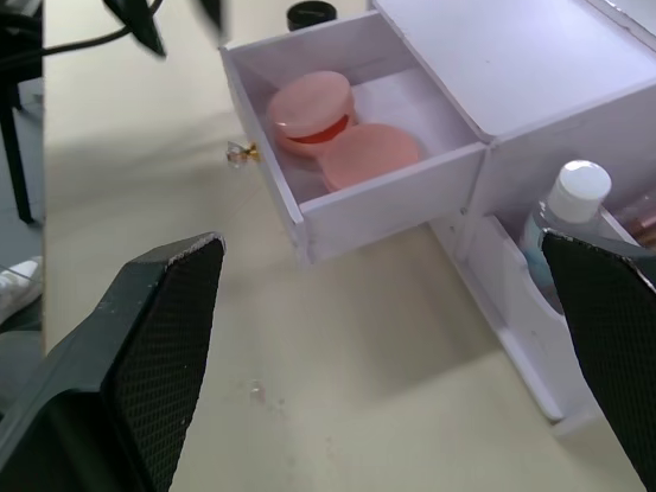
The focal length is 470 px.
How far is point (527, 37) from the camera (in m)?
0.279
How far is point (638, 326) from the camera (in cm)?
7.1
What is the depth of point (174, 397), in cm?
7.3
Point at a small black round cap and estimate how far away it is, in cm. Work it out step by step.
Position in the image: (312, 13)
Endpoints: (288, 19), (333, 6)
Span in pixels = √((333 − 288)² + (19 − 6)²) = 47 px
Physical span ≈ 5.0 cm
Depth = focal length × physical span ÷ span in pixels = 470 × 5.0 ÷ 47 = 50.0 cm
